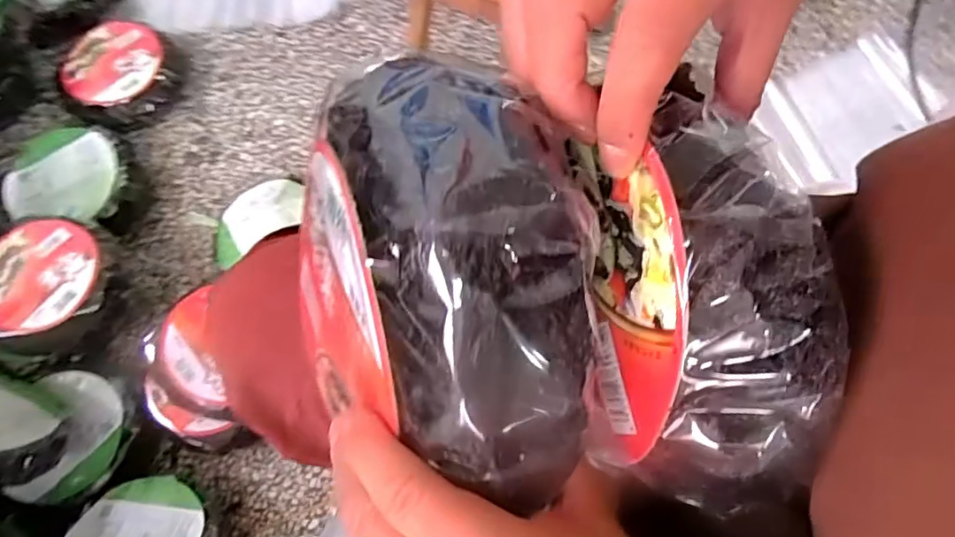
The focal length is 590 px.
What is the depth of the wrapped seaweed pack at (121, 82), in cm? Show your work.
Opposite edges: (54, 74), (186, 74)
Real size ≈ 20.0 cm
Size in the image = 186 - 54 = 132 px
Depth = focal length × real size / size in the image = 590 × 20.0 / 132 = 89.4 cm
